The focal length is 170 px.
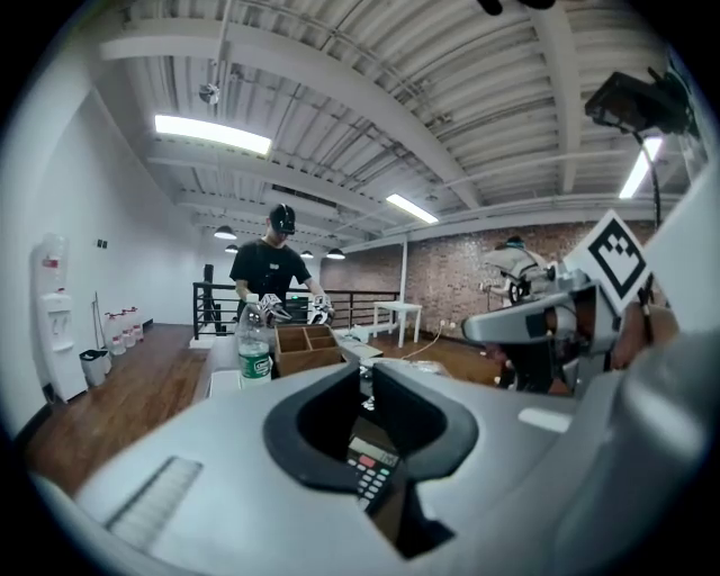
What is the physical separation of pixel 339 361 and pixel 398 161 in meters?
2.758

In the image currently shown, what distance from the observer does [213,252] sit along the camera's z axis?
457.5 cm

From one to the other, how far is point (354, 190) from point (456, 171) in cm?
193.1

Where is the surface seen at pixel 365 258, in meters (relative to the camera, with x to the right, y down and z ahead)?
(0.154, -0.786, 5.676)

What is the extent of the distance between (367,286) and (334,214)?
259.2 centimetres

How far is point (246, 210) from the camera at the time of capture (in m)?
3.543

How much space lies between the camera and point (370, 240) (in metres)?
5.494

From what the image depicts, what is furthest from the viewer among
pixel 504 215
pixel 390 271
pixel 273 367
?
pixel 390 271

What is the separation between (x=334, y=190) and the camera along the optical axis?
9.696ft

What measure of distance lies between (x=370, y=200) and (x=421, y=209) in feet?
4.329

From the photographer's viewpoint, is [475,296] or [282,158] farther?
[475,296]

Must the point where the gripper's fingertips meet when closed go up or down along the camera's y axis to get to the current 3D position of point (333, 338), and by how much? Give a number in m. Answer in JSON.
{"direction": "down", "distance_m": 0.143}

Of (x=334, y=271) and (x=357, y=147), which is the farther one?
(x=334, y=271)

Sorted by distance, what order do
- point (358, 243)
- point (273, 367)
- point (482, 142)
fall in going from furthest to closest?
point (358, 243)
point (482, 142)
point (273, 367)

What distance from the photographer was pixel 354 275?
5991 mm

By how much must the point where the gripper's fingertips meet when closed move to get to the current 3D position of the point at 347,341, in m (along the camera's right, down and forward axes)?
(-0.081, 0.274, 0.780)

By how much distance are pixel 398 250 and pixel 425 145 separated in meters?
3.220

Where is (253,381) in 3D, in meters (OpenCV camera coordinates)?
(-0.306, 0.289, 0.397)

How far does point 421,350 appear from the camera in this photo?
111.98 inches

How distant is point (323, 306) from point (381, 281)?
165.15 inches

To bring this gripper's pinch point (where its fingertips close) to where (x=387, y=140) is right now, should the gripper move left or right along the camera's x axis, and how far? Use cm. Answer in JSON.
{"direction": "right", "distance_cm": 34.3}

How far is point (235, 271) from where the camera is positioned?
938mm

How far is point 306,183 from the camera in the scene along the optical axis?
2.633 m

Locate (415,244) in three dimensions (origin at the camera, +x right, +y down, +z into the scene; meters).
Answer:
(1.449, -0.966, 4.286)

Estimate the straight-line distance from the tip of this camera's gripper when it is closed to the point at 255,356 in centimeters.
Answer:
44.6

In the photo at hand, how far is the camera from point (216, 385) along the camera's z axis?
0.405m

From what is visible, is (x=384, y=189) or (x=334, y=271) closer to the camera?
(x=384, y=189)
